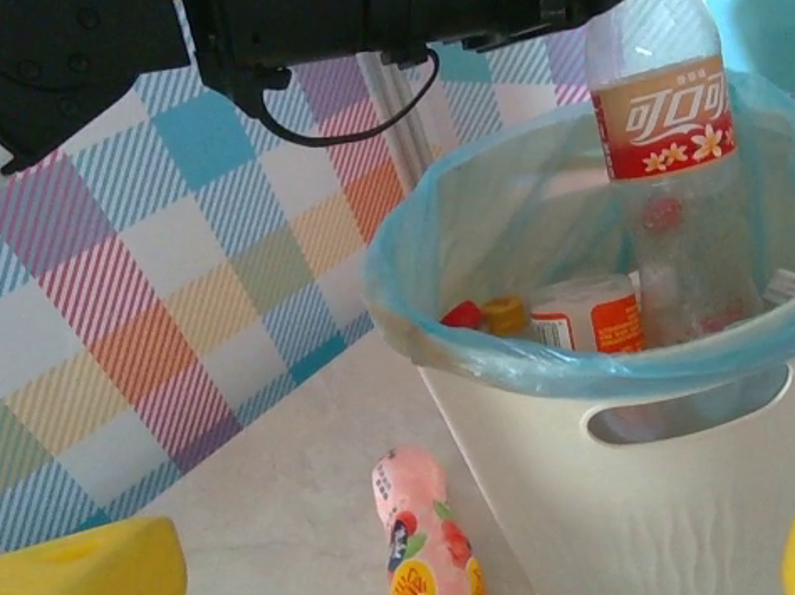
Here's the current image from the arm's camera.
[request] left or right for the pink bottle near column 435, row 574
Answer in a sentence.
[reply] Relative to the gripper, the pink bottle near column 435, row 574 is on the left.
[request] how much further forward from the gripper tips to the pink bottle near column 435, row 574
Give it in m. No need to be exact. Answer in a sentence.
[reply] The forward distance from the fingertips along the gripper's pointing direction to the pink bottle near column 435, row 574 is 0.27 metres.
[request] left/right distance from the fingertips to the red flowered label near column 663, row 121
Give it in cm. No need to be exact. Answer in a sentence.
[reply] The lateral move that lines the hand up with the red flowered label near column 663, row 121 is 8 centimetres to the right.
